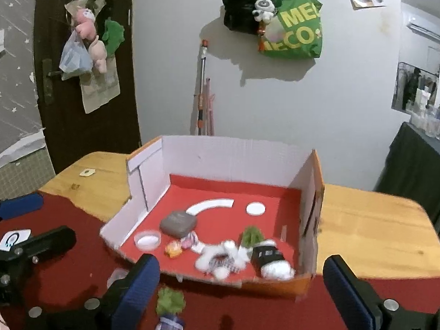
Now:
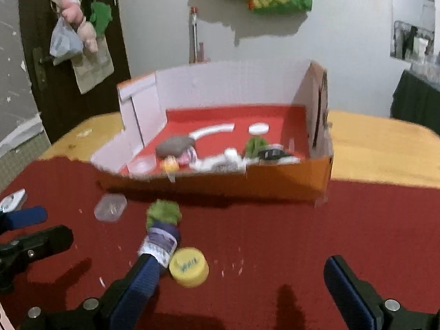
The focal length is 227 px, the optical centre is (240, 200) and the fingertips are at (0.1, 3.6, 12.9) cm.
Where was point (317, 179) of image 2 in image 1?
[300, 289]
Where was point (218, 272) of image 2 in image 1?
out of view
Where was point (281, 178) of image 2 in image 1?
[270, 288]
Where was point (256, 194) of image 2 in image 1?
[248, 291]
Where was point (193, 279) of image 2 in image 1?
out of view
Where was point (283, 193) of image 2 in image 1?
[271, 293]
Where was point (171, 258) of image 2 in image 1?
out of view
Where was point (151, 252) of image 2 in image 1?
out of view
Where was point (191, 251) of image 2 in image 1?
out of view
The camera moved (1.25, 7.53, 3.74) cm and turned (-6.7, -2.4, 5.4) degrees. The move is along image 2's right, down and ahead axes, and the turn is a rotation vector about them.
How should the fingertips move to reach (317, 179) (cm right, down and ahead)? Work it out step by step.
In image 1: (300, 289)
Lens distortion: too large to triangulate
Depth ≈ 18.1 cm
Right of the camera ≈ 6.4 cm
Down from the camera ≈ -1.7 cm
From the fingertips = (right, down, depth) − fingertips = (6.4, -1.7, 18.1) − (0.1, 3.6, 12.9) = (6.3, -5.3, 5.2) cm
Between the fingers? no
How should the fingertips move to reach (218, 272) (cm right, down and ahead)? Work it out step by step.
In image 1: out of view, so can't triangulate
Depth ≈ 16.1 cm
Right of the camera ≈ -1.6 cm
Down from the camera ≈ 5.3 cm
From the fingertips = (right, down, depth) − fingertips = (-1.6, 5.3, 16.1) − (0.1, 3.6, 12.9) = (-1.7, 1.7, 3.2) cm
Between the fingers? no
